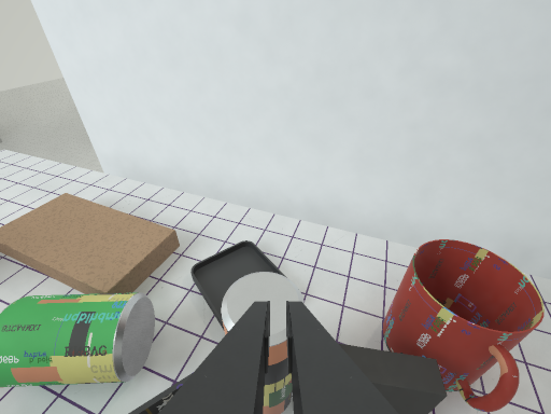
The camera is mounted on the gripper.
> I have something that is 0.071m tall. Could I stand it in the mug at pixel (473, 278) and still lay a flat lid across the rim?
yes
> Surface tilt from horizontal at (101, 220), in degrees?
0°
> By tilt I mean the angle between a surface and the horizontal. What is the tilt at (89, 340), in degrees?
33°
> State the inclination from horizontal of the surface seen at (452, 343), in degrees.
90°
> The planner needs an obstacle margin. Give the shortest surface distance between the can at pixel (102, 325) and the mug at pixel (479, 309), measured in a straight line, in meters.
0.242m
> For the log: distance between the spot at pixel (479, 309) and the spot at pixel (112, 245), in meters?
0.427m
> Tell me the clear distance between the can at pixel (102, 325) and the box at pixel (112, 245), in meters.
0.013m
